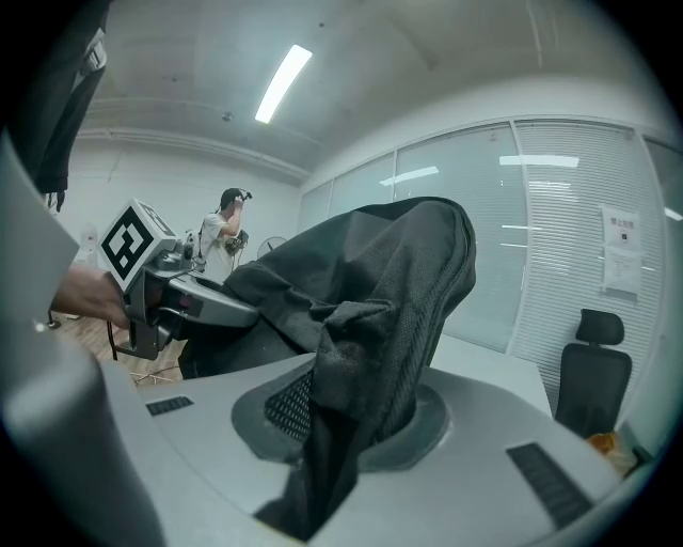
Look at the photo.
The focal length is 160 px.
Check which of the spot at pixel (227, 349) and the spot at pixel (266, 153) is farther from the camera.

The spot at pixel (266, 153) lies farther out.

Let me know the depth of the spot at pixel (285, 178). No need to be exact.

Looks like 9 ft.

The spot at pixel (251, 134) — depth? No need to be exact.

7 ft.

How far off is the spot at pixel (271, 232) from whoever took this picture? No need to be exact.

9 ft.

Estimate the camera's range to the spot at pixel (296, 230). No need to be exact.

Roughly 10 ft.

